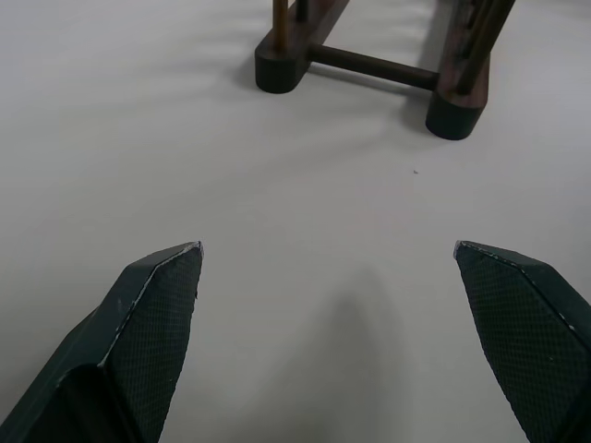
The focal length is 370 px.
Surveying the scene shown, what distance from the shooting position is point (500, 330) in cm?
8.1

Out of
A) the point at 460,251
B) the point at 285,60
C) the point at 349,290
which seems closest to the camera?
the point at 460,251

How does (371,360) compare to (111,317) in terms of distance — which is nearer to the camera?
(111,317)

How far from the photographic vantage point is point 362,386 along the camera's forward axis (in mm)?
114

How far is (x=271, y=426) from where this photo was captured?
103 millimetres

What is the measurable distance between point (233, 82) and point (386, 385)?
0.179 meters

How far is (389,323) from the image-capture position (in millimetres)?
127

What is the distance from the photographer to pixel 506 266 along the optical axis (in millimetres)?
78

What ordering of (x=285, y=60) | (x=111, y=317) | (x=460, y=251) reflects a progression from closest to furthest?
(x=111, y=317)
(x=460, y=251)
(x=285, y=60)

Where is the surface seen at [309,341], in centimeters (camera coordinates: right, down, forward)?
(0.5, 4.0, 12.2)

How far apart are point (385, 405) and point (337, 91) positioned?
168 mm

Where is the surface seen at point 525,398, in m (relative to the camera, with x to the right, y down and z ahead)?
(0.046, 0.035, 0.071)

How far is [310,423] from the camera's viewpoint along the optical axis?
0.347 feet

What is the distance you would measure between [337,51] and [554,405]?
0.642ft

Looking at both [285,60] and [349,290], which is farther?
[285,60]

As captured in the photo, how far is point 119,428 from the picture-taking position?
0.061 m

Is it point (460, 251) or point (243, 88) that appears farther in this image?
point (243, 88)

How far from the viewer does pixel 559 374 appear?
63 mm

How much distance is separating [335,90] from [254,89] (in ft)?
0.156

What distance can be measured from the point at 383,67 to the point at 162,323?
183mm

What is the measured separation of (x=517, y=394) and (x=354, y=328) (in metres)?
0.058

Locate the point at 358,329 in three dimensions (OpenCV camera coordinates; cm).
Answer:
(2.2, 3.7, 12.5)

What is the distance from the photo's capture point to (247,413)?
10.3 centimetres
